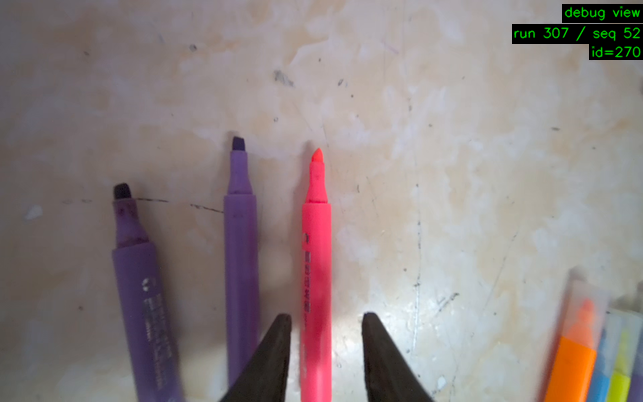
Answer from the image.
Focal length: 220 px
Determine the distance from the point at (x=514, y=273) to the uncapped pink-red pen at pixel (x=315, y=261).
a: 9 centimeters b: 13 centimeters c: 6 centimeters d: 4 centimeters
b
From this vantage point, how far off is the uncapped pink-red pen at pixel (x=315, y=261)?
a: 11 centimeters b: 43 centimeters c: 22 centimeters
a
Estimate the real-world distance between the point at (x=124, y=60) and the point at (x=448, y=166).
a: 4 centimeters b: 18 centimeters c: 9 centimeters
b
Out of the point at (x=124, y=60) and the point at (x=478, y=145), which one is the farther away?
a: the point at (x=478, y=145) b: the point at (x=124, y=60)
a
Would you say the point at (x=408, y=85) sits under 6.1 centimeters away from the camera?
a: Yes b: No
b
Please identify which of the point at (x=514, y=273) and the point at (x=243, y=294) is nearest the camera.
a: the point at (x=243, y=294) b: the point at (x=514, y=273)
a
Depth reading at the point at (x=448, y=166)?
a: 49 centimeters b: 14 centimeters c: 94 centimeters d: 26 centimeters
b
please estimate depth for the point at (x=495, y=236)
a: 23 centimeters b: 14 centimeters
b
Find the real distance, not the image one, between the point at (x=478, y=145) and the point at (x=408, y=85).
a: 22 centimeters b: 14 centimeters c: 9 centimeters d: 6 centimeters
d
